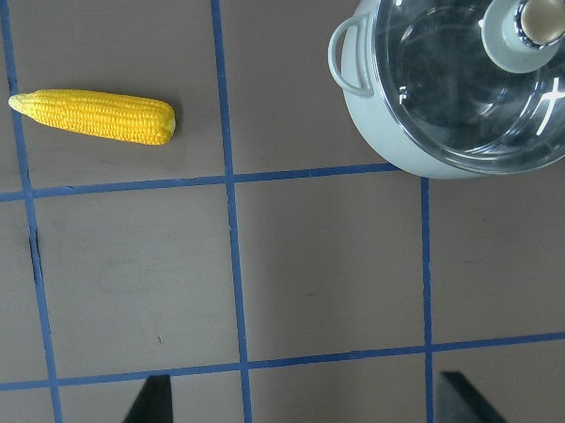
What's the lateral misalignment of the lid @ (488,117) relative to the jaws?
Answer: 235 mm to the right
Is the corn @ (125,117) left or right of the robot hand?
Answer: Left
how far do the fingers have to go forward to get to the corn @ (125,117)
Answer: 324 mm
What vertical correction in the tool frame aligns the tool tip with the corn @ (125,117)?
Answer: 142 mm up
tell me up or down in the wrist image to point at the lid @ (488,117)
Answer: Up
How far to go forward till I'm level with the lid @ (488,117)?
Answer: 340 mm
